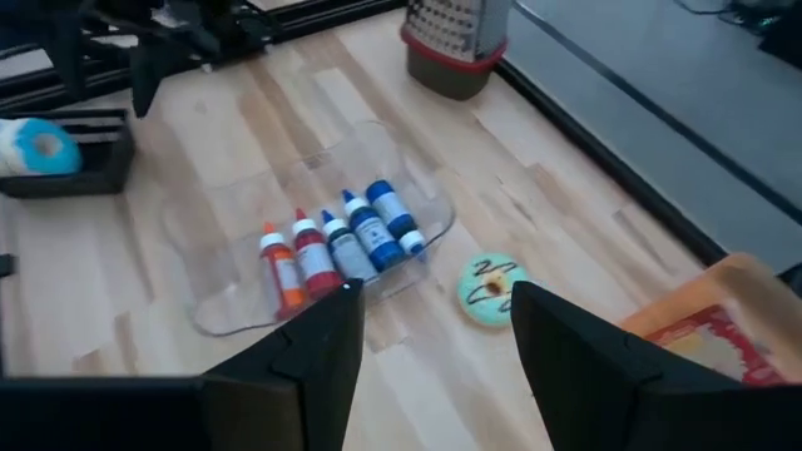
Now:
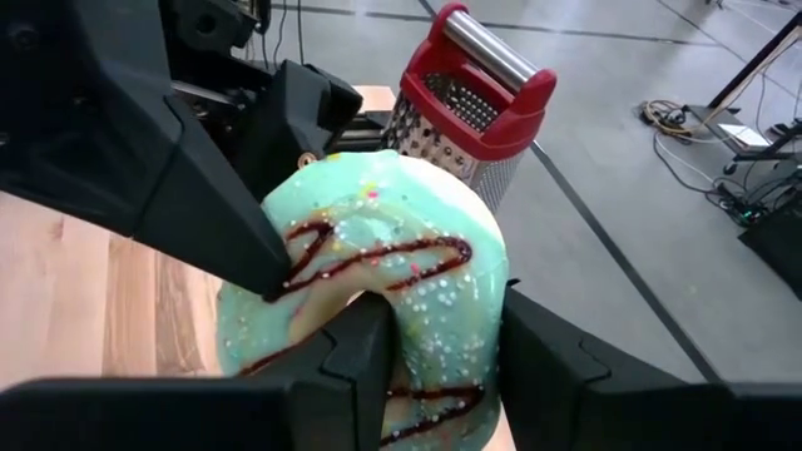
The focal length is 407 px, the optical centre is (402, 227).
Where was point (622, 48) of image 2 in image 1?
out of view
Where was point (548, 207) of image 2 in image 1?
[556, 69]
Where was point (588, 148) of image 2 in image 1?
[585, 1]
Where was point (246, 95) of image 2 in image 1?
out of view
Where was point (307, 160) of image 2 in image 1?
out of view
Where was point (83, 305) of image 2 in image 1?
[235, 142]
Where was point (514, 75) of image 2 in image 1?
out of view
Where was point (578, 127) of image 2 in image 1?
out of view
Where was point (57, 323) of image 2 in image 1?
[225, 154]
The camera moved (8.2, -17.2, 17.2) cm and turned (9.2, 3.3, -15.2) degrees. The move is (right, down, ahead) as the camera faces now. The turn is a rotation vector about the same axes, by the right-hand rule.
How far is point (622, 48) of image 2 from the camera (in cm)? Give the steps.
In image 1: out of view, so can't triangulate
Depth by eye: about 422.7 cm
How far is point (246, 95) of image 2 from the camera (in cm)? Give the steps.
In image 1: out of view, so can't triangulate
Depth by eye: about 15.8 cm
